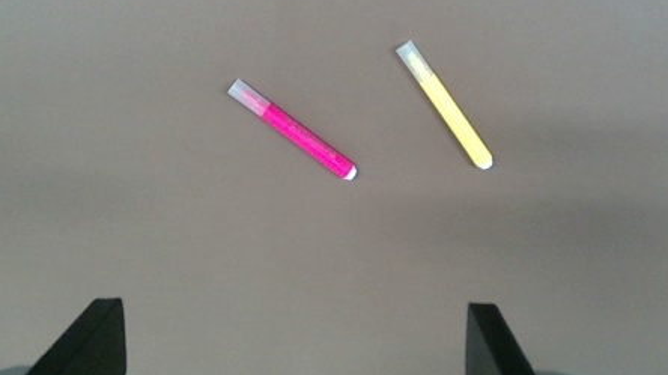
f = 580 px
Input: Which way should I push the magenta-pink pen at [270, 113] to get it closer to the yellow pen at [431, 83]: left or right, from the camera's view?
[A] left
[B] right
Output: B
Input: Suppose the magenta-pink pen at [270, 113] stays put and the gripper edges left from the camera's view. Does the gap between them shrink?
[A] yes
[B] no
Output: A
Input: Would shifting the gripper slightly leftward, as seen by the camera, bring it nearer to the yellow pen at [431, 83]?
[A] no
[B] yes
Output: A
